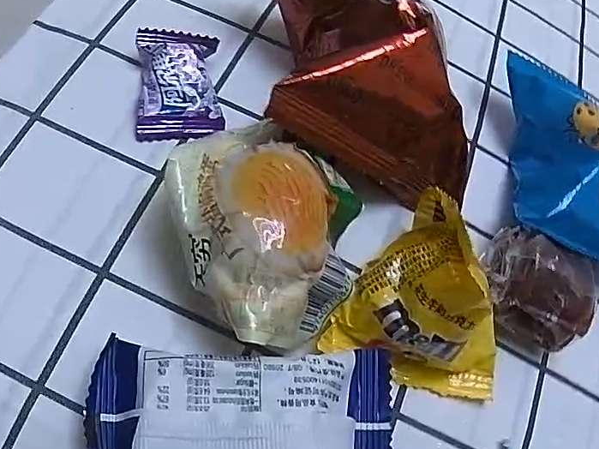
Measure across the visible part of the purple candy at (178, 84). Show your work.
Actual span ≈ 2.5 cm
Edge pixels: (140, 84), (213, 84)
Apparent span = 213 - 140 = 73 px
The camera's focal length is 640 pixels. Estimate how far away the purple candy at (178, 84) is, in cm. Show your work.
Depth = focal length · actual span / apparent span = 640 · 2.5 / 73 = 21.9 cm
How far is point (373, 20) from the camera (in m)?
0.18
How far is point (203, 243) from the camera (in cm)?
16.7
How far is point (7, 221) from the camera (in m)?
0.18
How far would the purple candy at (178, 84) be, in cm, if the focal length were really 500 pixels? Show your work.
Depth = focal length · actual span / apparent span = 500 · 2.5 / 73 = 17.1 cm
